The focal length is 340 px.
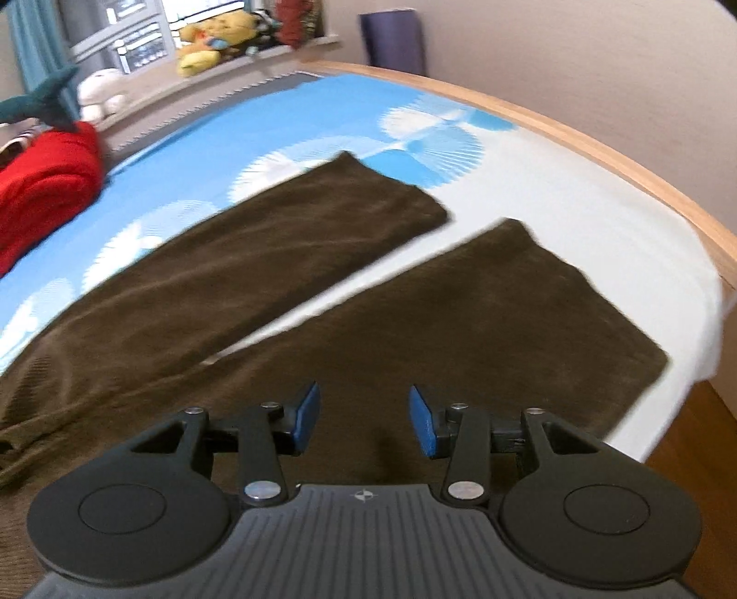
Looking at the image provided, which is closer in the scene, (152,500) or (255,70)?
(152,500)

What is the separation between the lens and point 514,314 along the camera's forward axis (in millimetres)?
277

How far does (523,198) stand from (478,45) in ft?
2.813

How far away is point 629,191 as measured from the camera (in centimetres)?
37.0

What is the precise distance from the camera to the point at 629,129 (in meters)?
0.590

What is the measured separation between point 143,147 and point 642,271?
1291mm

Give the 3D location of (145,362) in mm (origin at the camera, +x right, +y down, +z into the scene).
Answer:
(-220, 53, 292)

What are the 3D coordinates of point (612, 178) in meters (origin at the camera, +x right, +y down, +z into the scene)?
(0.373, -0.199, 0.395)

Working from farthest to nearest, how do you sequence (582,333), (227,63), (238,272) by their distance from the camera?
1. (227,63)
2. (238,272)
3. (582,333)

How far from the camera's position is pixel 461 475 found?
61 millimetres

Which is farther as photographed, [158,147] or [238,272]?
[158,147]

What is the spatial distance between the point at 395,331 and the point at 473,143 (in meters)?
0.415

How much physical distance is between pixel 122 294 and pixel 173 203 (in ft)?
0.896

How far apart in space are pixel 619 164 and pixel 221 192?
679 millimetres

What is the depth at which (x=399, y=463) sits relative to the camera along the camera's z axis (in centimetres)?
21.3

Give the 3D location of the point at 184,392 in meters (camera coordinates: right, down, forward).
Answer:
(-0.162, 0.074, 0.272)

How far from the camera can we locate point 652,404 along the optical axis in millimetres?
201

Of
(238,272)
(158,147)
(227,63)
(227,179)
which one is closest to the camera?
(238,272)

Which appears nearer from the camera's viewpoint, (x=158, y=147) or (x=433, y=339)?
(x=433, y=339)

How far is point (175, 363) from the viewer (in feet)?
0.963

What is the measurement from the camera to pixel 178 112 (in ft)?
3.371

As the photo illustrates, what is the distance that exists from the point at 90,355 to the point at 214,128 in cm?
76.4

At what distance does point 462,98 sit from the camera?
632mm
